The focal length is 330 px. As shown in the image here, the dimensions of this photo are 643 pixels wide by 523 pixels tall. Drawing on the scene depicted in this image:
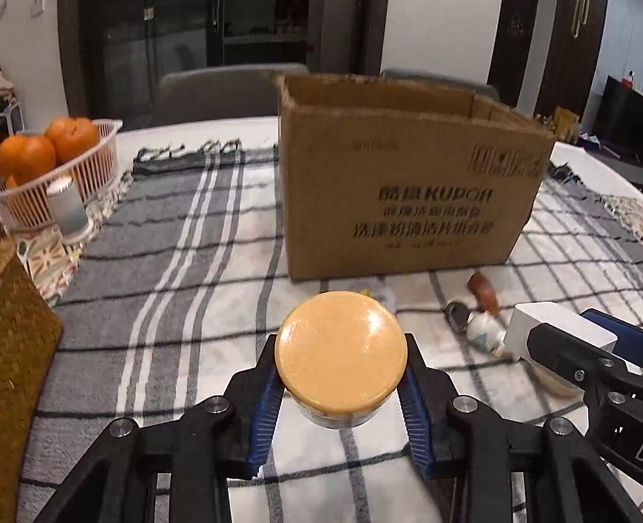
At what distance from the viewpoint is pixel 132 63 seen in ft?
3.974

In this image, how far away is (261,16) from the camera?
2.748 metres

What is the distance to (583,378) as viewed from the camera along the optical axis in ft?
0.297

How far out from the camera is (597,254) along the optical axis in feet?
1.131

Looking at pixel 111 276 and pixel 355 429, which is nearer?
pixel 355 429

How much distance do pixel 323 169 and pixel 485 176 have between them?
5.12 inches

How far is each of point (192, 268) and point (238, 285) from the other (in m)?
0.054

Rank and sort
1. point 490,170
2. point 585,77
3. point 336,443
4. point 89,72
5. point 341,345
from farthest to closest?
point 585,77 → point 89,72 → point 490,170 → point 336,443 → point 341,345

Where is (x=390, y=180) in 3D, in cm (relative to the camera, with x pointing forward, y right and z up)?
(22.7, 4.9, 5.8)

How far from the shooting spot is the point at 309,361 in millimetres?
93

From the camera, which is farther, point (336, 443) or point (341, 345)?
point (336, 443)

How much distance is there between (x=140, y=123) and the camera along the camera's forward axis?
1.431m

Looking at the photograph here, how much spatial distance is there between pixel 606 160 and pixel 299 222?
131.41 inches

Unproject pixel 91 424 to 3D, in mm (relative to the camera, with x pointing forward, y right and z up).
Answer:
(173, -167, -116)

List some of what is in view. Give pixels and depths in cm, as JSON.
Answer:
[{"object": "jar", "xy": [340, 355], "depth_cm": 9.4}]

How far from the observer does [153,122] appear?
63.3 centimetres

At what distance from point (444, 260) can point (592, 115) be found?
11.378 ft

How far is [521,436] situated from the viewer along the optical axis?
6.3 cm
